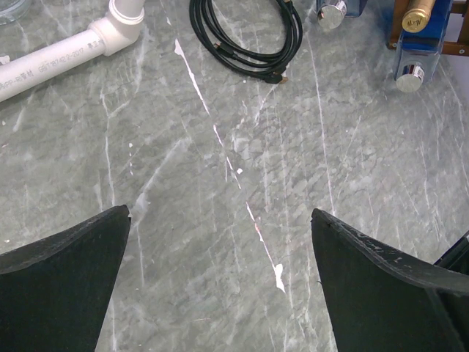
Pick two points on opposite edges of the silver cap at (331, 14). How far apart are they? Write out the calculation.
True span ≈ 3.4 cm
Opposite edges: (318, 14), (344, 14)
Span in pixels = 344 - 318 = 26 px
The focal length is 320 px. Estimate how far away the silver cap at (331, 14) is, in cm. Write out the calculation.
Distance from the camera = focal length × true span / span in pixels = 320 × 3.4 / 26 = 41.8 cm
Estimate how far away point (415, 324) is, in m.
0.065
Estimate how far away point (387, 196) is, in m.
0.489
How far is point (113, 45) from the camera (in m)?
0.320
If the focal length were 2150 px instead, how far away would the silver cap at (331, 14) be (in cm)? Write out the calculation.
Distance from the camera = focal length × true span / span in pixels = 2150 × 3.4 / 26 = 281.2 cm
